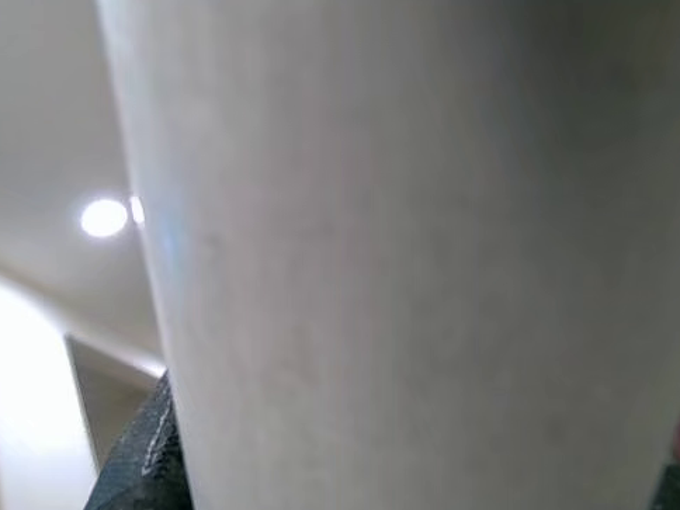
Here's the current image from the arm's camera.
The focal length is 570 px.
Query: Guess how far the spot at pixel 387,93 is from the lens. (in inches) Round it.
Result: The spot at pixel 387,93 sits about 2 inches away.
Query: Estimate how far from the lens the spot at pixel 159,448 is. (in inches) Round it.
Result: Roughly 3 inches from the viewpoint.
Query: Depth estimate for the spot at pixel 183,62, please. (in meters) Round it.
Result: The camera is 0.06 meters from the spot at pixel 183,62.
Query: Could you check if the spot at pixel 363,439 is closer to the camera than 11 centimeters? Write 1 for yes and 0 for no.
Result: 1
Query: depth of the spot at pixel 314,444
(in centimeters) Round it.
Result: It's roughly 6 centimeters from the lens.
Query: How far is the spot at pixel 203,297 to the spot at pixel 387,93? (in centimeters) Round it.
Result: Looks like 3 centimeters.
